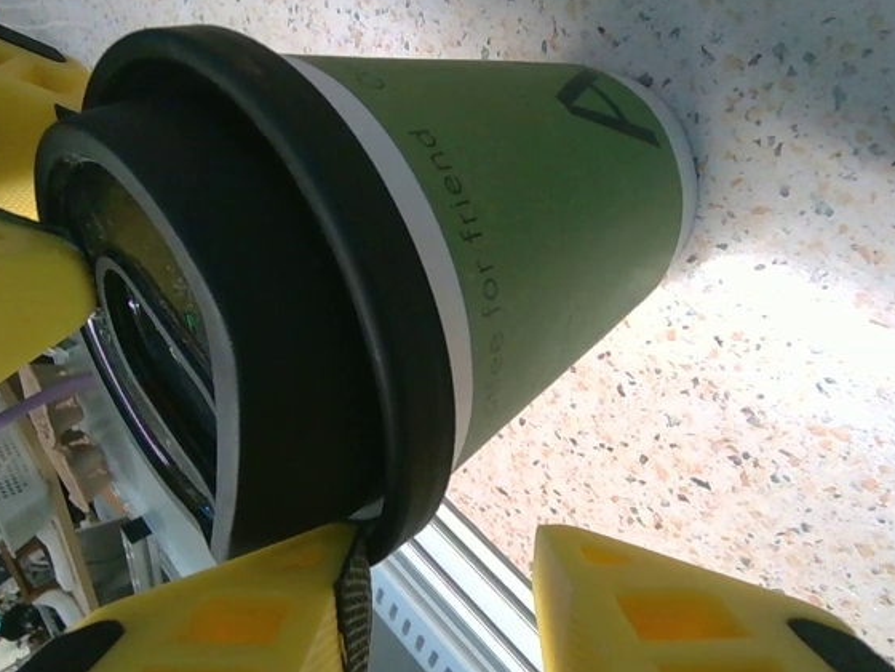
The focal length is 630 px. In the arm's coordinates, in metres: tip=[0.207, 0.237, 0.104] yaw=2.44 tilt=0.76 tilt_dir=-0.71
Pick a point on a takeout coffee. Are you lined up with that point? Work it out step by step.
Takeout coffee: pixel (520, 188)
Going straight down, the gripper lands at: (720, 329)
Gap right in the picture: about -0.008 m
Gap up in the picture: about 0.048 m
Picture right, in the arm's axes = (cos(yaw), sin(yaw)) = (cos(2.44), sin(2.44)) = (-0.764, 0.645)
Picture up, in the arm's axes = (-sin(yaw), cos(yaw)) = (-0.645, -0.764)
Move = gap right * picture right + gap up * picture up = -0.008 * (-0.764, 0.645) + 0.048 * (-0.645, -0.764) = (-0.025, -0.042) m
Target = tip + move = (0.207, 0.237) + (-0.025, -0.042) = (0.182, 0.195) m
Length of the move = sqrt((-0.025)^2 + (-0.042)^2) = 0.049 m
Lined up (within 0.02 m)? 0.049 >= 0.02, so no
